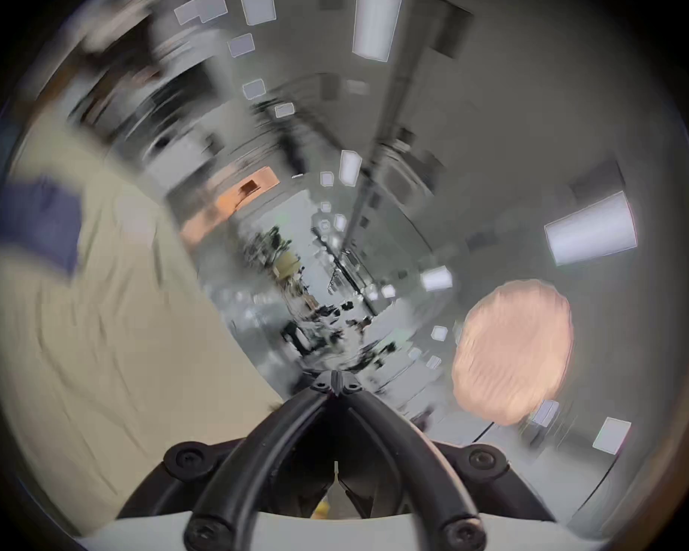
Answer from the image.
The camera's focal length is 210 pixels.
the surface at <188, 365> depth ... 1.8 ft
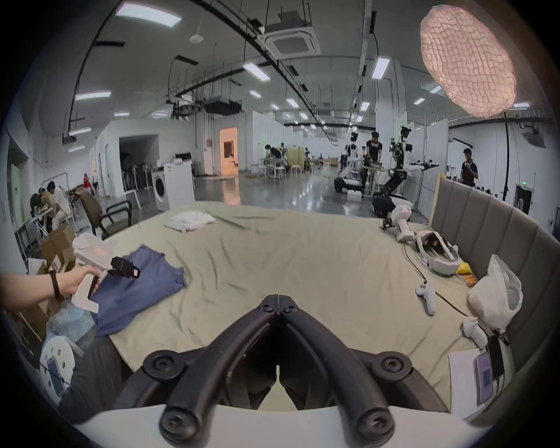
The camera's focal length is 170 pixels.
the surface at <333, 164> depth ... 23.2 ft
